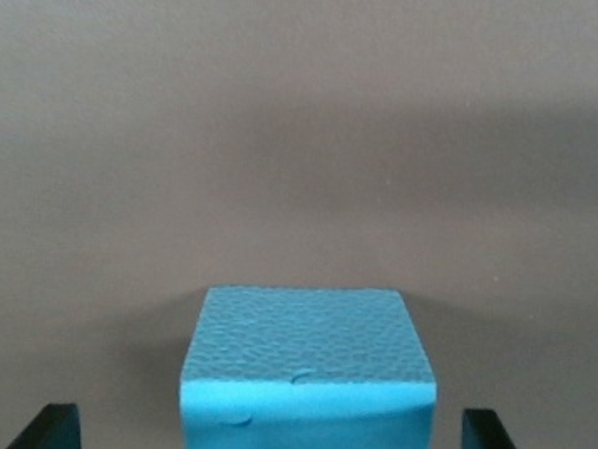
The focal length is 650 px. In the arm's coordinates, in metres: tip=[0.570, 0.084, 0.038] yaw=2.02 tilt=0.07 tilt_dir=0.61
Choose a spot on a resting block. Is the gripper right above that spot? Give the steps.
Resting block: pixel (305, 384)
Spot straight below the gripper: (276, 422)
Gap right in the image ≈ 0.008 m
Gap up in the image ≈ 0.017 m
Image right, in the arm's axes = (cos(yaw), sin(yaw)) = (cos(2.02), sin(2.02)) = (-0.434, 0.901)
Image up, in the arm's axes = (-sin(yaw), cos(yaw)) = (-0.901, -0.434)
Move = gap right · image right + gap up · image up = 0.008 · (-0.434, 0.901) + 0.017 · (-0.901, -0.434) = (-0.019, 0.000) m
New position = tip + move = (0.570, 0.084) + (-0.019, 0.000) = (0.551, 0.084) m
Length of the move = √((-0.019)² + 0.000²) = 0.019 m
Lined up (within 0.02 m)? 0.019 < 0.02, so yes
